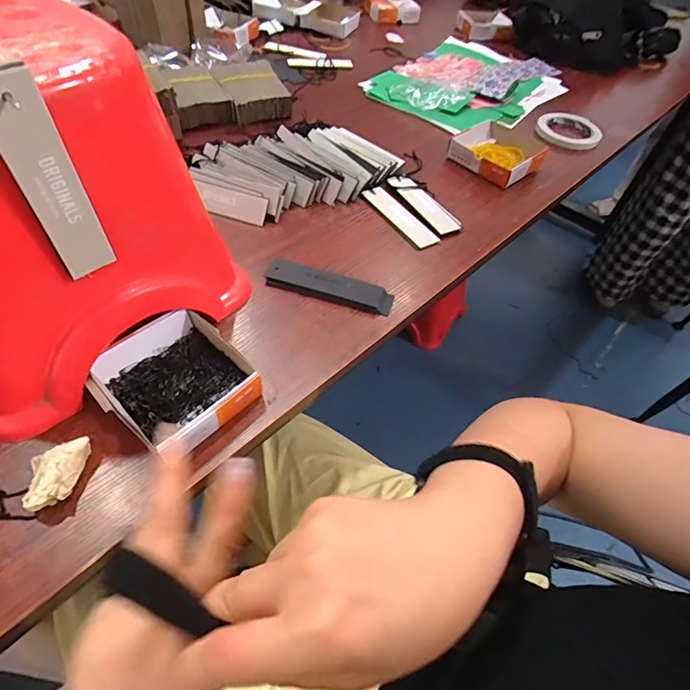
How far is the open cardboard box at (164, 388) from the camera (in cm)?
36.6
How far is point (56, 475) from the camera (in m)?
0.30
